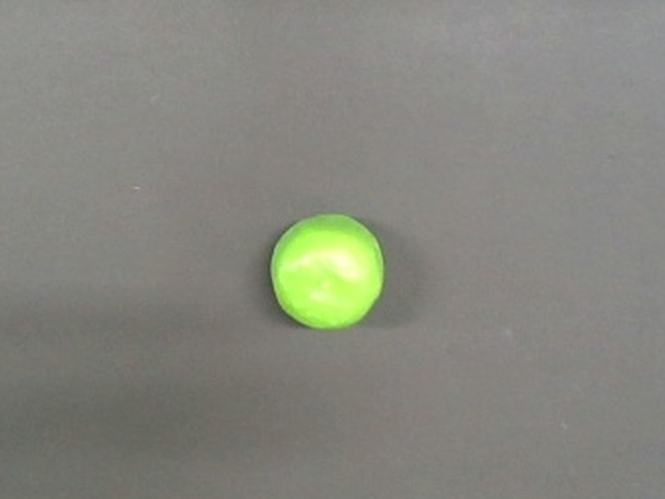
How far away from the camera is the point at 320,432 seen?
590mm

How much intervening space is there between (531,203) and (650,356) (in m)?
0.15

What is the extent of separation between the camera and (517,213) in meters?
0.56

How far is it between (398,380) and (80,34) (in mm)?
338

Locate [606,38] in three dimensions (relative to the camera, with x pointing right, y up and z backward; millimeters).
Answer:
(189, 145, -531)

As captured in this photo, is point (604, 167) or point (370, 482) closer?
point (604, 167)

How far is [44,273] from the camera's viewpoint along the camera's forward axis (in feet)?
1.86

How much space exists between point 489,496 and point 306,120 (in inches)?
12.67

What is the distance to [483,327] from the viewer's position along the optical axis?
22.49 inches

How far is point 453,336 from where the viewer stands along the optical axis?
573mm

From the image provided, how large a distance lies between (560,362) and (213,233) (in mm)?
276

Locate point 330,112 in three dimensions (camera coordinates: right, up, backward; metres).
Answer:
(-0.001, 0.096, -0.543)

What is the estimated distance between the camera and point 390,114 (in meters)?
0.54

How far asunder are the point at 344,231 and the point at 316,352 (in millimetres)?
118

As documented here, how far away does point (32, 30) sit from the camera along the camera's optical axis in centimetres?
53.6

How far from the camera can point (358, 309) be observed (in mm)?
505

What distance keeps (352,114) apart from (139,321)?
0.719 feet

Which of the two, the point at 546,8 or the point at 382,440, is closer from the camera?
the point at 546,8

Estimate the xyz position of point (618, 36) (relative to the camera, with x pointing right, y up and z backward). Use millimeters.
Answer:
(197, 146, -530)

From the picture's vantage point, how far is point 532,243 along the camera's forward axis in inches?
22.00
